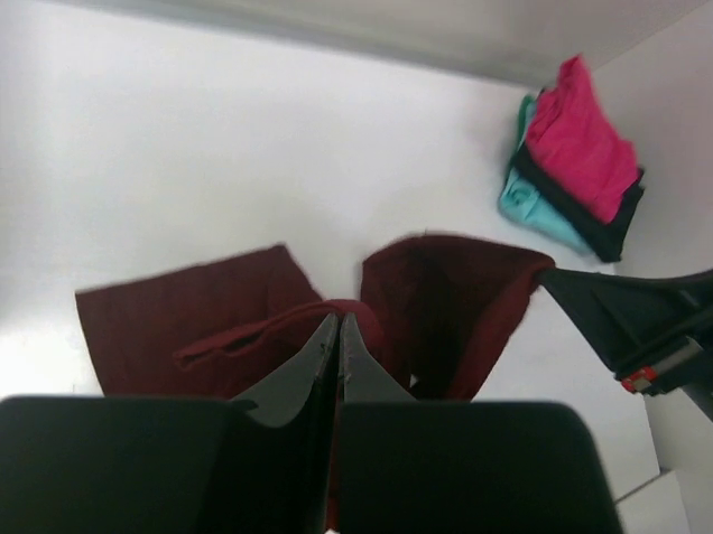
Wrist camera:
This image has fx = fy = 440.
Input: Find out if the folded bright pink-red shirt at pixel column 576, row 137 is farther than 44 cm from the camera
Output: yes
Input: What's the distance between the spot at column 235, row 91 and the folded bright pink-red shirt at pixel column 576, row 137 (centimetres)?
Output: The distance is about 47.0 cm.
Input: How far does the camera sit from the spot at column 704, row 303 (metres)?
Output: Around 0.267 m.
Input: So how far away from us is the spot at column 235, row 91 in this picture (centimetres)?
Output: It's 50.4 cm away.
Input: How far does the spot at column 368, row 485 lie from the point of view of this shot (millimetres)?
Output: It's 30 mm away.
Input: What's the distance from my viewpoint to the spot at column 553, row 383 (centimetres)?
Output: It's about 66.2 cm away.
